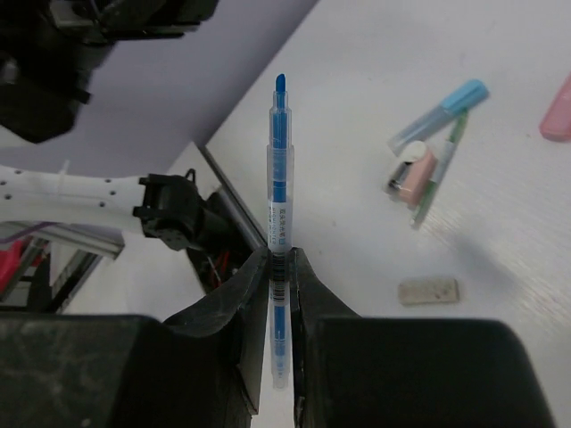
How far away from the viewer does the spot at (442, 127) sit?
15.6 in

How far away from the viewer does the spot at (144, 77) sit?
25.4 in

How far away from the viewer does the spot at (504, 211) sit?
12.6 in

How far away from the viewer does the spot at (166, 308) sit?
23.4 in

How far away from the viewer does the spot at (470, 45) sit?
16.3 in

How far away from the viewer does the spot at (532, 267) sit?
11.5 in

